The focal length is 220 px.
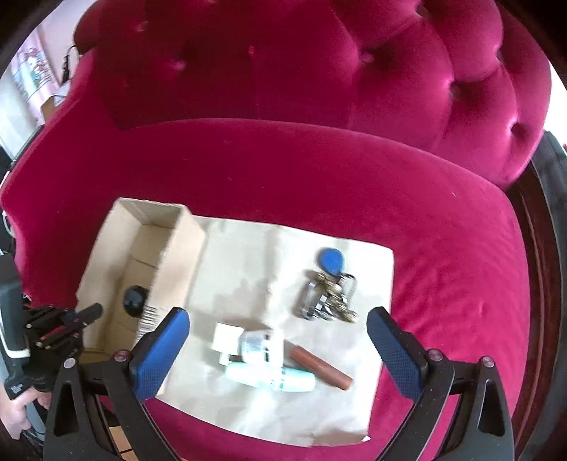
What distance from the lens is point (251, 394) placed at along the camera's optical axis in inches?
7.53

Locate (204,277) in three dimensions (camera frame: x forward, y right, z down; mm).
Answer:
(249, -89, 37)

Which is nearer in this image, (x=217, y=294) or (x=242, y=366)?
(x=242, y=366)

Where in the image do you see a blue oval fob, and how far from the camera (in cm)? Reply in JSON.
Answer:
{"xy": [331, 261], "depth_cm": 24.3}

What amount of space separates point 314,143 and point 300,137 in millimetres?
27

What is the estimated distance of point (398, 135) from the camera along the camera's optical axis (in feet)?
1.10

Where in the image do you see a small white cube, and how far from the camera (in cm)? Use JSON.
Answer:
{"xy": [227, 337], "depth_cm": 20.0}

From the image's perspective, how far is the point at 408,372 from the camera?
6.3 centimetres

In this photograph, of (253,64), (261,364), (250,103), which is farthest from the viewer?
(250,103)

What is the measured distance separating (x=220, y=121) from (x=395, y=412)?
55.4 cm

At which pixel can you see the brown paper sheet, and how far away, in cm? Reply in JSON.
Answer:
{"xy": [248, 266], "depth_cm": 25.0}

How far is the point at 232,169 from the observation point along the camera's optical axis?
312mm

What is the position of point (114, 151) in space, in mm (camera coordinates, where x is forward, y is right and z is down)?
(381, -402, -230)

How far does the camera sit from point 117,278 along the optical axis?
23.5 cm

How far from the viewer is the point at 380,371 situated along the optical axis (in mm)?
195

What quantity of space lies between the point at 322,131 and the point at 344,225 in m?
0.20

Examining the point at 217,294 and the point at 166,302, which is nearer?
the point at 166,302

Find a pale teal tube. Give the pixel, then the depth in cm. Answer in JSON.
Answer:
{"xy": [273, 378], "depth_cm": 18.4}

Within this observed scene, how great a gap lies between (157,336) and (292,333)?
167mm

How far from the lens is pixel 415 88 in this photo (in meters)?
0.24

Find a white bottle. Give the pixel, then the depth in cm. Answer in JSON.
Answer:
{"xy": [260, 346], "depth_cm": 18.8}

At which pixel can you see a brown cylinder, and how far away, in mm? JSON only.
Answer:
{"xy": [321, 367], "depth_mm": 193}

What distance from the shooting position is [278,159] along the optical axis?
315mm
